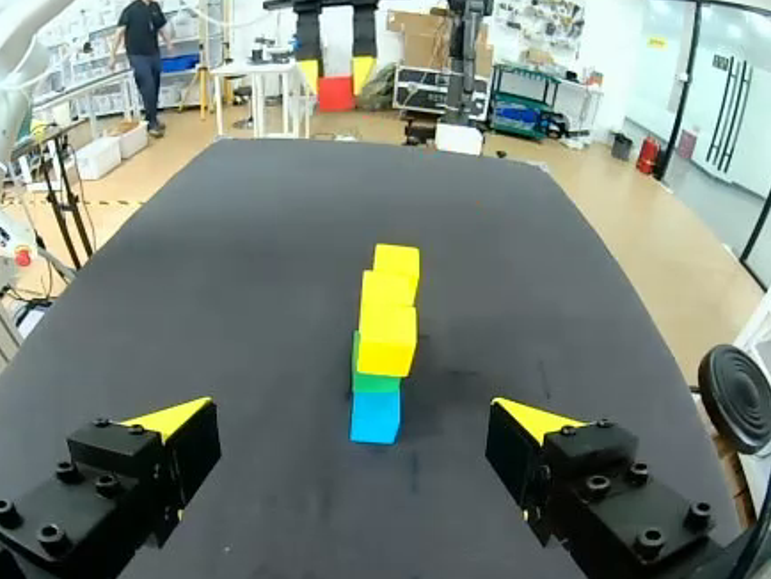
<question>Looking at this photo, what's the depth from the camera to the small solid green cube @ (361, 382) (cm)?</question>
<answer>About 23.4 centimetres.</answer>
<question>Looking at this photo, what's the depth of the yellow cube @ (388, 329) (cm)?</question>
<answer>About 20.4 centimetres.</answer>
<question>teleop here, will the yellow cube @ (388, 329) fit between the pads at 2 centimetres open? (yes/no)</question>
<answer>No.</answer>
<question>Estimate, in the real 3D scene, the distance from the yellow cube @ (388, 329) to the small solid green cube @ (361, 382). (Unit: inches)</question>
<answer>Estimated: 2.0 inches.</answer>
